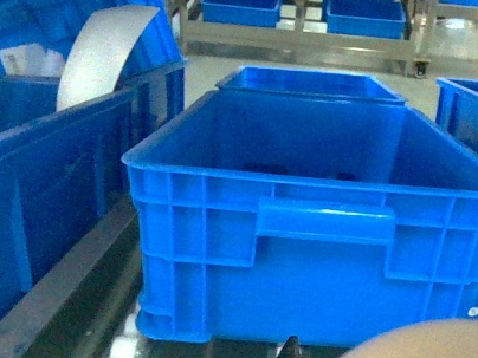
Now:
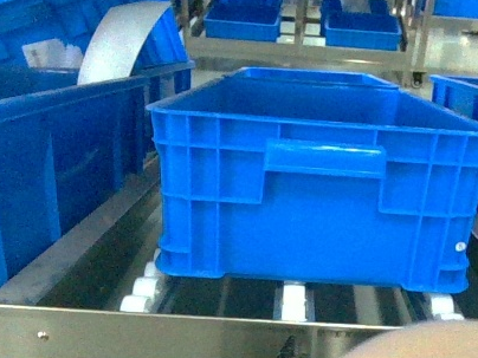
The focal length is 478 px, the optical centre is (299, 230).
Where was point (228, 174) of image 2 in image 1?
[216, 234]
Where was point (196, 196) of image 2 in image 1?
[180, 257]
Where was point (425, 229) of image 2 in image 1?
[436, 295]
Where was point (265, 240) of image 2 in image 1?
[257, 303]
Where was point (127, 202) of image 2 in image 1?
[109, 235]
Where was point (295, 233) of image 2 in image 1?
[290, 296]
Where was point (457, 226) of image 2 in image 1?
[471, 291]
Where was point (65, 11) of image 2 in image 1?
[45, 13]
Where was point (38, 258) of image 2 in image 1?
[3, 318]
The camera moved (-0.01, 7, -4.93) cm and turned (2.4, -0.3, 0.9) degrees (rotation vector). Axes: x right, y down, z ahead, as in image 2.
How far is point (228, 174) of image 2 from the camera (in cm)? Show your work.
Same point in image 1: (216, 234)
Lens distortion: small
Without the rotation = (216, 234) rotated by (-2.4, 0.3, -0.9) degrees = (219, 255)
Disparity in y = 255 - 174 = 81 px
Pixels from centre = 255 - 230 = 25 px
Depth = (focal length * move down - pixels from centre * move ahead) / disparity = (478 * 7 - 25 * (-4.93)) / 81 = (3346 - (-123.25)) / 81 = 3469.25 / 81 = 42.8 cm
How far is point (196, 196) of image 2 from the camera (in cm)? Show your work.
Same point in image 1: (180, 257)
Lens distortion: small
Without the rotation = (180, 257) rotated by (-2.4, 0.3, -0.9) degrees = (183, 279)
Disparity in y = 279 - 196 = 83 px
Pixels from centre = 279 - 230 = 49 px
Depth = (focal length * move down - pixels from centre * move ahead) / disparity = (478 * 7 - 49 * (-4.93)) / 83 = (3346 - (-241.57)) / 83 = 3587.57 / 83 = 43.2 cm
